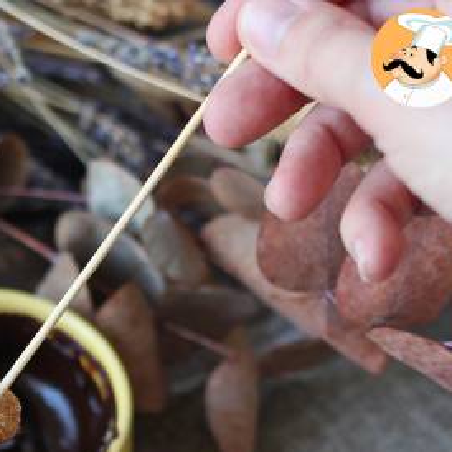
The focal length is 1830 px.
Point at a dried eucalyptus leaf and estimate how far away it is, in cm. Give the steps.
Pixel: (287, 304)
Edge pixels: (205, 225), (381, 371)
Size in pixels = √((381 - 205)² + (371 - 225)²) = 229 px
Real size ≈ 7.5 cm
Distance from the camera = focal length × real size / size in pixels = 1830 × 7.5 / 229 = 59.9 cm
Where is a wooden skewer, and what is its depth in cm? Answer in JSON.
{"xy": [109, 238], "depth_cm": 50.0}
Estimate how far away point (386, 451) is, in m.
0.636
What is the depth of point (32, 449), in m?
0.605
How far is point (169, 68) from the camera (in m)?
0.620
